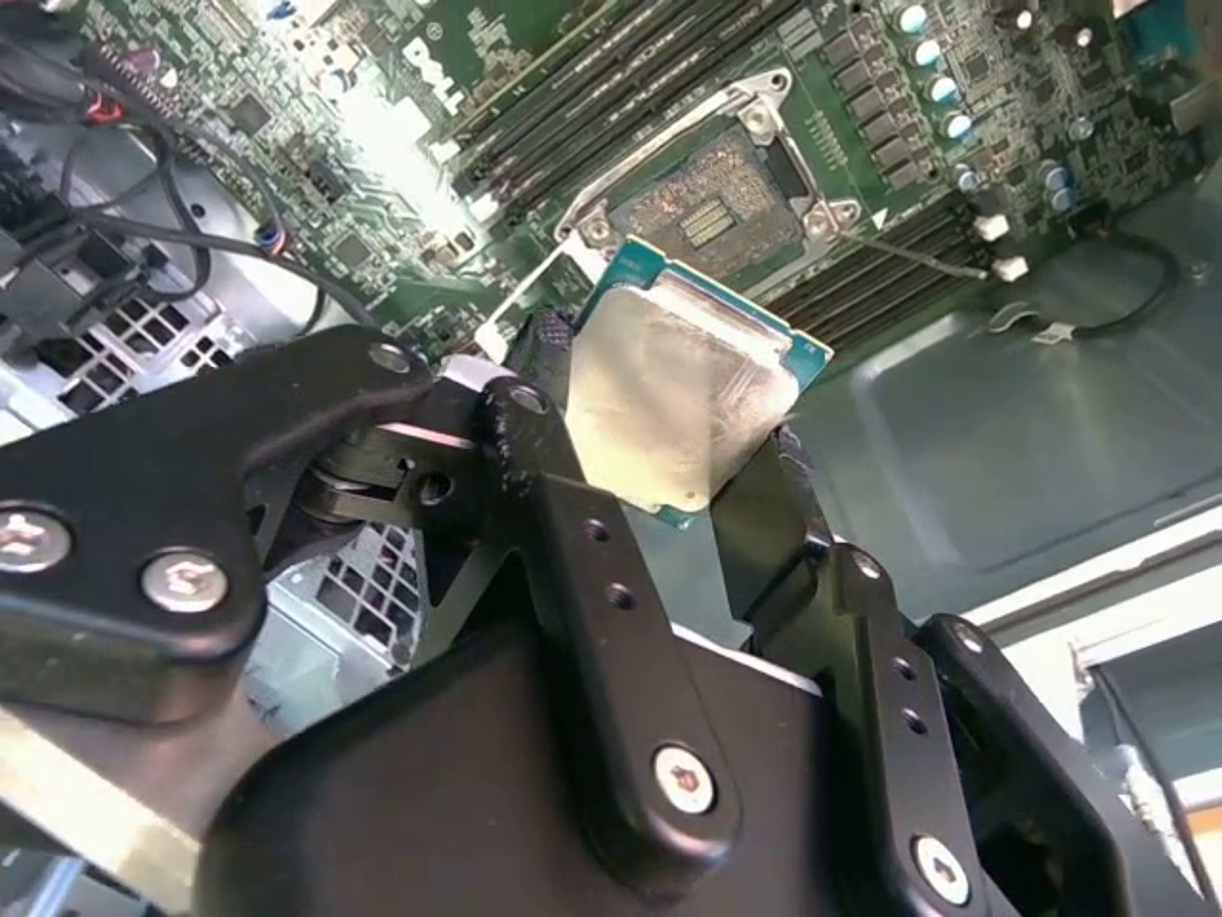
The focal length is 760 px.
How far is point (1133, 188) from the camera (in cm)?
28.2
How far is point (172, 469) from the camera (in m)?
0.069
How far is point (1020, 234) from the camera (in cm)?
28.9
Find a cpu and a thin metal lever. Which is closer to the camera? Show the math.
Cpu: at (678, 394), depth ≈ 14.2 cm
Thin metal lever: at (932, 262), depth ≈ 29.8 cm
Comparison: 14.2 < 29.8
Closer: cpu
